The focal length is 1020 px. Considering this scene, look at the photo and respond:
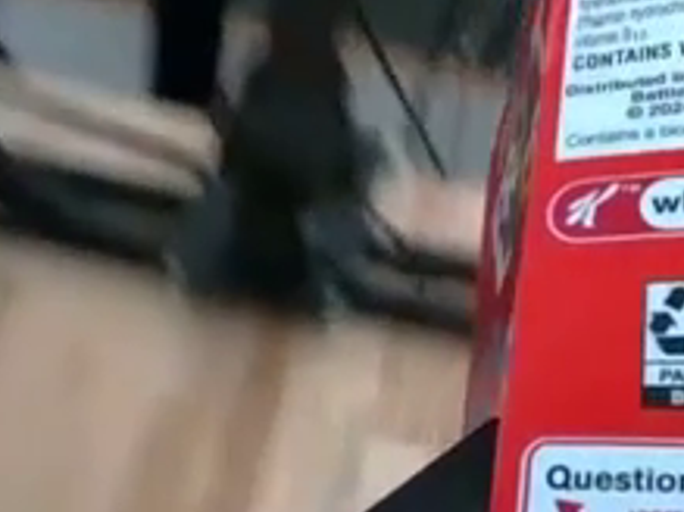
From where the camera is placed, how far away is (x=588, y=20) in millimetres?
116

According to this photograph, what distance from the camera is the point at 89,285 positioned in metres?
0.730

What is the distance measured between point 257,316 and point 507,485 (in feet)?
2.146

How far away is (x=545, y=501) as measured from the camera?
0.272 ft

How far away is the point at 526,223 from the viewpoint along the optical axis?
0.334 feet

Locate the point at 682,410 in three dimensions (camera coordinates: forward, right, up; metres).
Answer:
(0.084, 0.029, -0.013)

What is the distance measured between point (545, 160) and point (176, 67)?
1.007 m

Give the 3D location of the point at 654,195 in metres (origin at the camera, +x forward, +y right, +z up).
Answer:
(0.097, 0.031, 0.006)

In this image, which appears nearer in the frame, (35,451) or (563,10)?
(563,10)

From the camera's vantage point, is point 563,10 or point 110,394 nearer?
point 563,10

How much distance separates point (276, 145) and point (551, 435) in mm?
616

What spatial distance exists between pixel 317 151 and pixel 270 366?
0.146 meters

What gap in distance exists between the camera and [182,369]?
0.691m

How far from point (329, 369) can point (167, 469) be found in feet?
0.426

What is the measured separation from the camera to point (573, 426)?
0.086m

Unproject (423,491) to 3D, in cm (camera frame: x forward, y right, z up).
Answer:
(8.4, 0.7, -2.0)

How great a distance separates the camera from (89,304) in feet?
2.350

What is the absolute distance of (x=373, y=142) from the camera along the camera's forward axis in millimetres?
778

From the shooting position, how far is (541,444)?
0.086m

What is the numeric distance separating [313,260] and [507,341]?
25.20 inches
